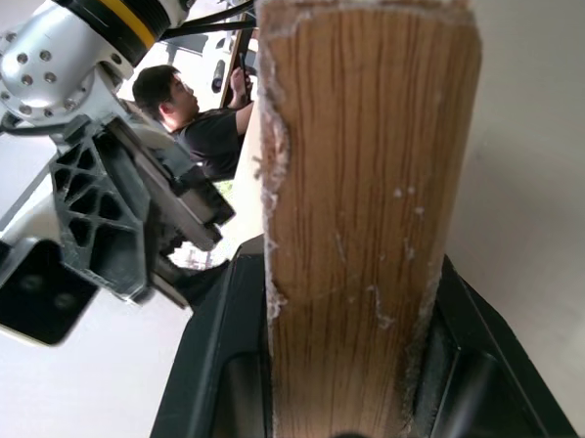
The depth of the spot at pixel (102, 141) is 14.9 cm.
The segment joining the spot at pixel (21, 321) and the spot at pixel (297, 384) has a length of 14.3 cm.
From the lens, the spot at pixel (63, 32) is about 19.6 cm away.
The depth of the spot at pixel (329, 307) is 6.1 cm.
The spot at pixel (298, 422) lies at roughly 7.3 cm from the camera.
